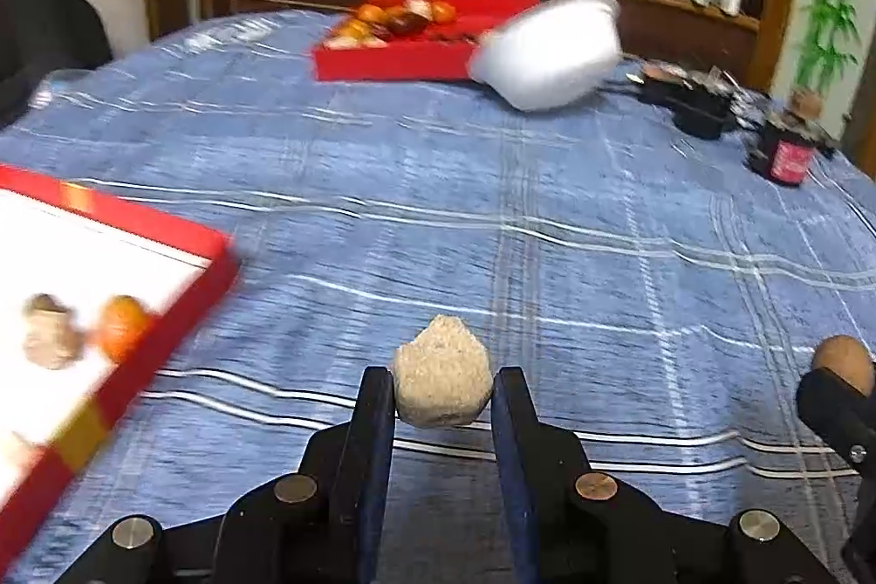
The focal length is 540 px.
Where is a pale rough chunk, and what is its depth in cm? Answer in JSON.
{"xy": [440, 371], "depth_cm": 11.7}
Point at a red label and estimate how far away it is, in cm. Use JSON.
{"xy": [789, 162], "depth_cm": 40.0}
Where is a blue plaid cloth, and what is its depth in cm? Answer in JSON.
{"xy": [663, 292], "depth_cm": 28.8}
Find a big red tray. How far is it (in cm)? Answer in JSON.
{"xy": [168, 237], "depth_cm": 27.8}
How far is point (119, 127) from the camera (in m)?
0.42
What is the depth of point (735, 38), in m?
0.70
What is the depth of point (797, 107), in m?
0.38
